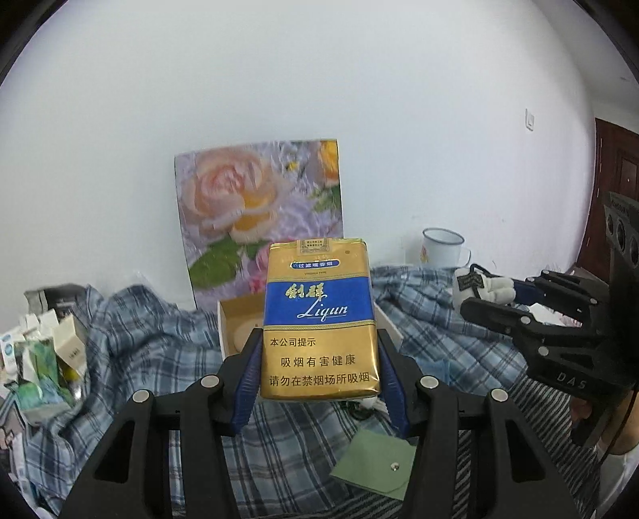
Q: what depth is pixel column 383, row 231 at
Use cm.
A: 58.0 cm
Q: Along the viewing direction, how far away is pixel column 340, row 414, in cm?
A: 25.0 cm
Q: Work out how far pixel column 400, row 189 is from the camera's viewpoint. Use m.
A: 0.550 m
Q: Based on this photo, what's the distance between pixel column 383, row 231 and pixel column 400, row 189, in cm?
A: 11.0 cm
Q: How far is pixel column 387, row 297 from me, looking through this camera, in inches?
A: 17.4 in
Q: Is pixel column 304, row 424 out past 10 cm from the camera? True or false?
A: True
